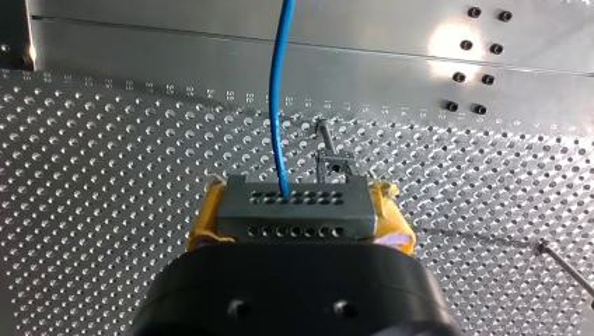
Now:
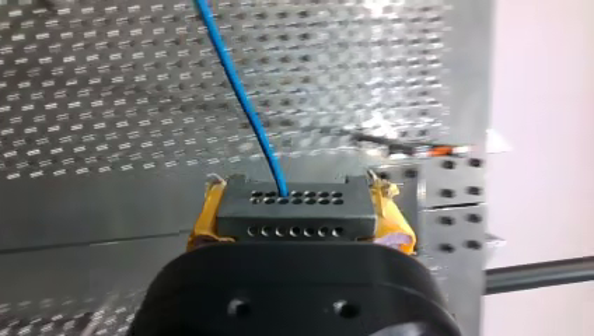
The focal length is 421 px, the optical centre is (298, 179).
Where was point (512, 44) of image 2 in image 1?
out of view
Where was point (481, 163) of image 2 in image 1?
out of view
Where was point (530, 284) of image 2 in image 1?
out of view
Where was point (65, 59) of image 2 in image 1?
out of view
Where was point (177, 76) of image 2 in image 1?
out of view
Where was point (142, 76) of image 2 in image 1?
out of view
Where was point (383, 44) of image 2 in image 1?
out of view
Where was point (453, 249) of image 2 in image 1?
out of view
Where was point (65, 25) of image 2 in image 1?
out of view
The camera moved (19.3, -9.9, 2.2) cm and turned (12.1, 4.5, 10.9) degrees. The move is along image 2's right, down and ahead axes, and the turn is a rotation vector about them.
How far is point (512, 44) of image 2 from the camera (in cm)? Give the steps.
Same point in image 1: out of view, so can't triangulate
Depth by eye: about 47.9 cm
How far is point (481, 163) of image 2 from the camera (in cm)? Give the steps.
Same point in image 1: out of view, so can't triangulate
Depth by eye: about 46.0 cm
